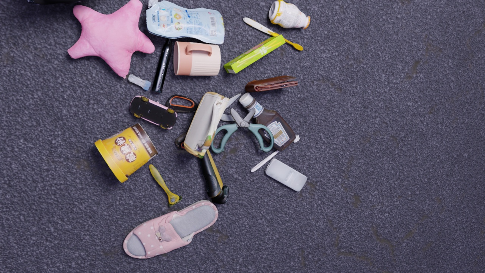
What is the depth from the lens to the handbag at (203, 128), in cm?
84.9
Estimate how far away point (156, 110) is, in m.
0.88
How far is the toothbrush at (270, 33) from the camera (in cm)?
95.6
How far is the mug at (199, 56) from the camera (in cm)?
86.2
